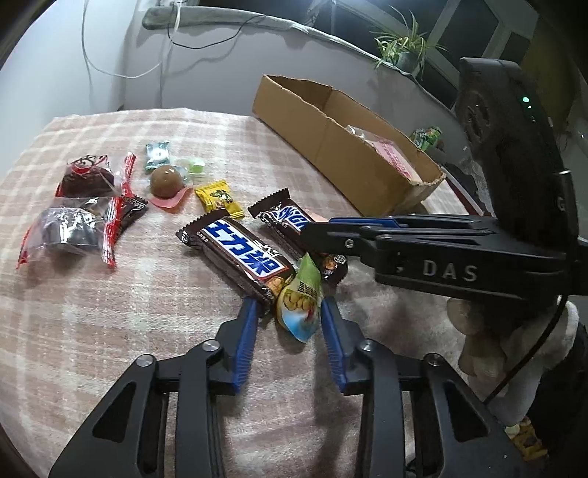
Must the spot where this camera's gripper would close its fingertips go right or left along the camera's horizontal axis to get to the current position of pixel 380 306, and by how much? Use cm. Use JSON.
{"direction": "right", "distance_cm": 6.9}

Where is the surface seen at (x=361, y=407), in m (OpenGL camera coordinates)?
(0.043, -0.098, -0.105)

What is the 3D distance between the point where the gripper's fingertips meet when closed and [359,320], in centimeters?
5.3

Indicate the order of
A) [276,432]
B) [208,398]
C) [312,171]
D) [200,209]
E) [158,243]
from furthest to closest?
[312,171] > [200,209] > [158,243] > [276,432] > [208,398]

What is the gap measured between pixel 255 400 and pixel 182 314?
6.0cm

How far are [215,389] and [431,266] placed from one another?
8.5 centimetres

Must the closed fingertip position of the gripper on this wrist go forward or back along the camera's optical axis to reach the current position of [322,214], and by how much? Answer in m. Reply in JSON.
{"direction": "forward", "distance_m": 0.072}

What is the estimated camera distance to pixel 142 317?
3.90 inches

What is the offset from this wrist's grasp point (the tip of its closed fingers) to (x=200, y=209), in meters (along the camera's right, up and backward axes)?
(-0.067, 0.062, -0.030)

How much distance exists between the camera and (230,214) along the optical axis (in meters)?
0.158

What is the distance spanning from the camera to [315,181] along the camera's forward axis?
0.231 metres

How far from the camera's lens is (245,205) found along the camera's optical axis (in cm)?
17.7

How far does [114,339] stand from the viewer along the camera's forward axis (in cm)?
8.5

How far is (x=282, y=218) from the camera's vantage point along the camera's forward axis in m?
0.158

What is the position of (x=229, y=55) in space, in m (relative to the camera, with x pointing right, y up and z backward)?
(-0.171, 0.541, -0.459)

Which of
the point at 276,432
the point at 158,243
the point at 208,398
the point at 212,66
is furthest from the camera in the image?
the point at 212,66

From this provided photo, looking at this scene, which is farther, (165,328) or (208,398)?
(165,328)

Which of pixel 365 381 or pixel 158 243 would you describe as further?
pixel 158 243

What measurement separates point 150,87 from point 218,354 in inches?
29.61

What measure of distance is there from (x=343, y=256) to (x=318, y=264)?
0.077ft

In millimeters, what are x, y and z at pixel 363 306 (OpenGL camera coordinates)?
(53, -44, -152)

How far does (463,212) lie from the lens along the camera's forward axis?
0.373m

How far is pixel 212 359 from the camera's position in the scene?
7.2 centimetres

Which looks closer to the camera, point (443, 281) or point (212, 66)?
point (443, 281)

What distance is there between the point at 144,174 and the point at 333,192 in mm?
185

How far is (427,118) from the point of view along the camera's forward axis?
741 millimetres
